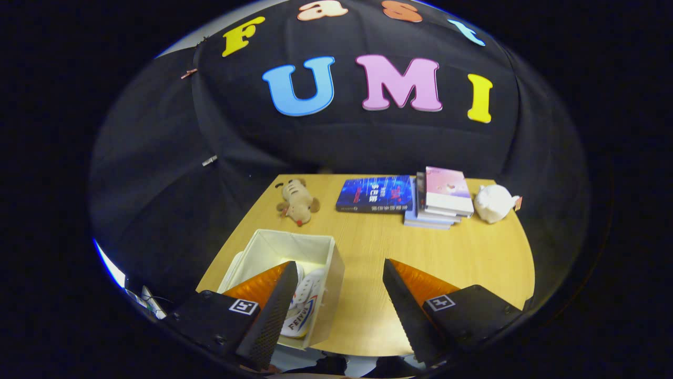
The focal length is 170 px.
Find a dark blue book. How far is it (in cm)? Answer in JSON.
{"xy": [374, 195], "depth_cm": 62.1}
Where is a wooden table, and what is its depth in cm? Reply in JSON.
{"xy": [447, 263], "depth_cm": 39.7}
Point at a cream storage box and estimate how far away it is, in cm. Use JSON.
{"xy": [320, 250], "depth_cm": 38.5}
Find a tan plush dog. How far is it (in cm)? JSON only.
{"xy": [297, 202], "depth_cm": 63.4}
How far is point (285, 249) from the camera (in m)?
0.423
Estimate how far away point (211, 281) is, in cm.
41.9
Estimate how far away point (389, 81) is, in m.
0.547
